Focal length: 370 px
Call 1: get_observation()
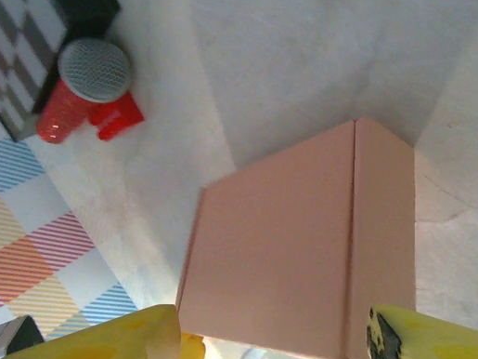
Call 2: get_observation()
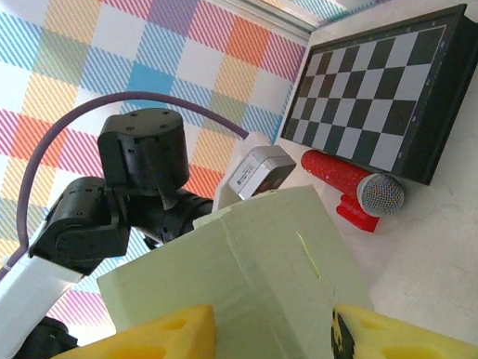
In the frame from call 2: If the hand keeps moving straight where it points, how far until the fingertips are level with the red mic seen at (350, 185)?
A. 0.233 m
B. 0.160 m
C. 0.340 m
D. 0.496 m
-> C
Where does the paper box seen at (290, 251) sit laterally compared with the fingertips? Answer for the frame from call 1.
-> 0.009 m right
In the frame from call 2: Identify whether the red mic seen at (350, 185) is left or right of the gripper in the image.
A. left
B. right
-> B
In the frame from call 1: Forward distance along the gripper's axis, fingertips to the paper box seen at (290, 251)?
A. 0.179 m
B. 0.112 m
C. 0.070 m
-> C
